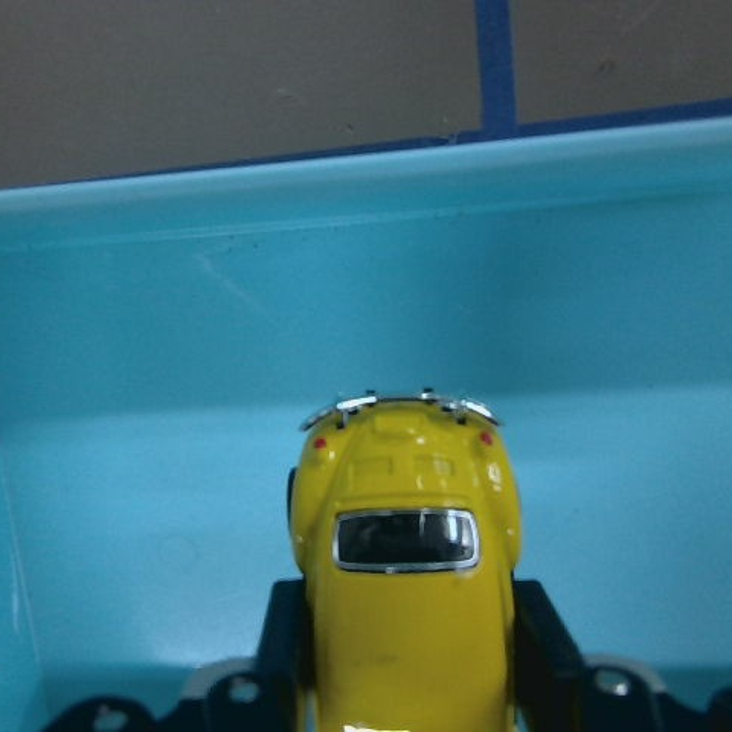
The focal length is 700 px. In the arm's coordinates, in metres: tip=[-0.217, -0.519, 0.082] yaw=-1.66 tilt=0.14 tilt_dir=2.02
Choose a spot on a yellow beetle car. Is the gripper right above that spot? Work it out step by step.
Yellow beetle car: pixel (404, 578)
Going straight down, the gripper lands at: (407, 626)
Offset right in the picture ≈ 0.002 m
Offset up in the picture ≈ 0.025 m
Picture right, in the arm's axes = (cos(yaw), sin(yaw)) = (cos(-1.66), sin(-1.66)) = (-0.089, -0.996)
Picture up, in the arm's axes = (-sin(yaw), cos(yaw)) = (0.996, -0.089)
Move = offset right · picture right + offset up · picture up = 0.002 · (-0.089, -0.996) + 0.025 · (0.996, -0.089) = (0.025, -0.004) m
New position = tip + move = (-0.217, -0.519) + (0.025, -0.004) = (-0.192, -0.523) m
Distance to move = √(0.025² + (-0.004)²) = 0.025 m
Lined up (within 0.02 m)? 0.025 ≥ 0.02, so no
